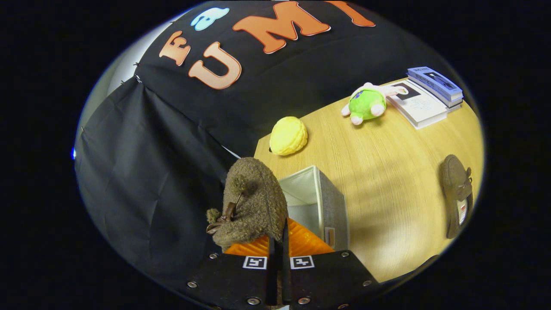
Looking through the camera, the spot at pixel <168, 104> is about 686 millimetres away.
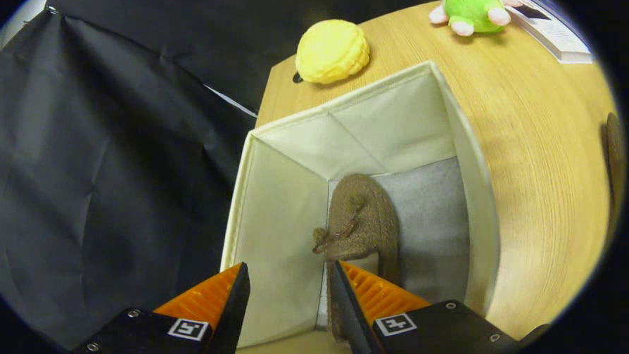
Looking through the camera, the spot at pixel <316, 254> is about 271 millimetres away.
